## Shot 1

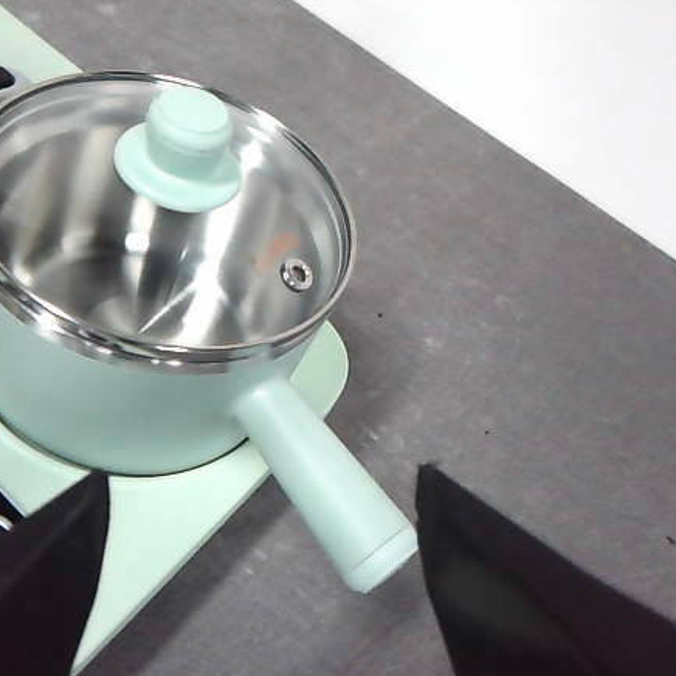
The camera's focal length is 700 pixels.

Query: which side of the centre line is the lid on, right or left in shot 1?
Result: left
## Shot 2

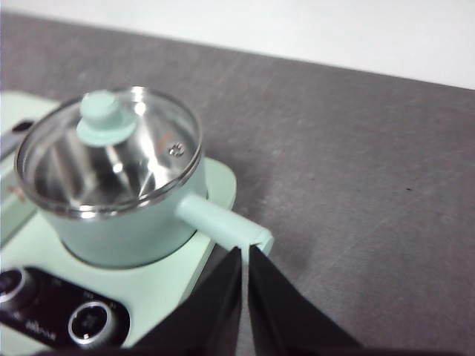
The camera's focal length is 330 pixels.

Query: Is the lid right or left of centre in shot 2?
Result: left
